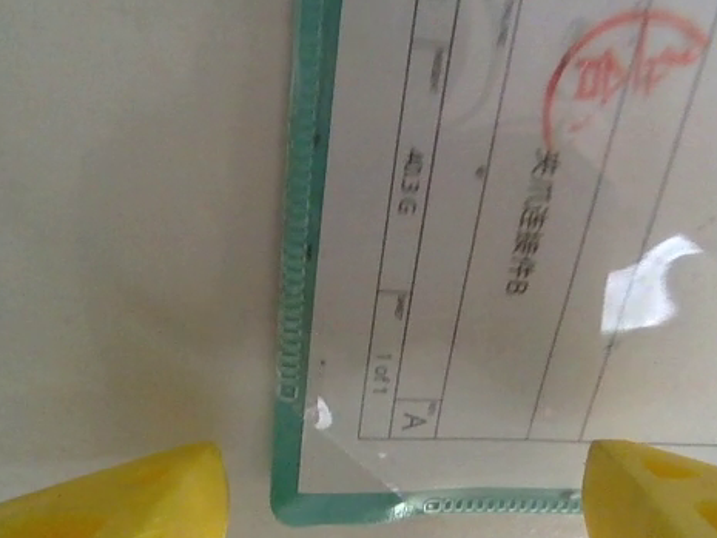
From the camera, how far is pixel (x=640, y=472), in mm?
Maybe 76 mm.
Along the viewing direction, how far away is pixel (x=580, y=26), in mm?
The camera is 75 mm from pixel (x=580, y=26).
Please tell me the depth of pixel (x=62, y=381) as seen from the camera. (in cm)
It's about 9.5 cm away.
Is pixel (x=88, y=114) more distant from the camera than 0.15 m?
no
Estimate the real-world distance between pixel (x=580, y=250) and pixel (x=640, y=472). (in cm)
~3.3 cm
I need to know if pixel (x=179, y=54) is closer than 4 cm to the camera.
no
